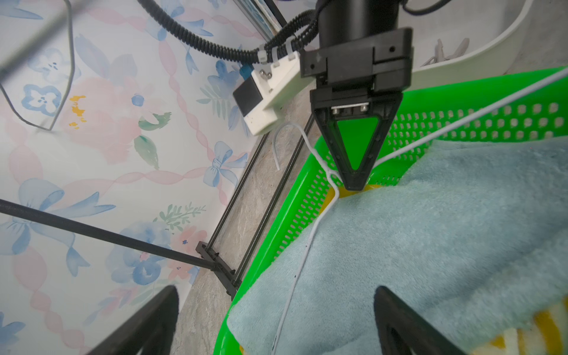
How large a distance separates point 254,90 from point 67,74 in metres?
0.535

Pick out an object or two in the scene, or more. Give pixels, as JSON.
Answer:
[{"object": "ribbed black conduit", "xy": [196, 42]}]

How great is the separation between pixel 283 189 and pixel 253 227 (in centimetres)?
11.0

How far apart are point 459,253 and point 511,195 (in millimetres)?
52

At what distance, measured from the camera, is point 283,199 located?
440 millimetres

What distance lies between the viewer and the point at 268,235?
0.261 metres

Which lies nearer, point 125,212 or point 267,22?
point 267,22

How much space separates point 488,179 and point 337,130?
0.117 metres

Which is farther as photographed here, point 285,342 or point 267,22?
point 267,22

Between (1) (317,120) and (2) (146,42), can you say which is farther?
(2) (146,42)

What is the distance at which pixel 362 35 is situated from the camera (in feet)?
0.430

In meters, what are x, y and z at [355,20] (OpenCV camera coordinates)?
(0.049, -0.098, 0.130)

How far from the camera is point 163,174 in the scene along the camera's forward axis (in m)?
0.549

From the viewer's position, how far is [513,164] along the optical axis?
0.462ft

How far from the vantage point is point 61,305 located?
1.384 ft

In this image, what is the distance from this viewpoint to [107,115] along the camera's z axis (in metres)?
0.481

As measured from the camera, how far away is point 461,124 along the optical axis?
6.75 inches

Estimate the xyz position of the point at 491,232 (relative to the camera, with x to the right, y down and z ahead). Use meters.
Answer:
(0.141, 0.032, 0.132)
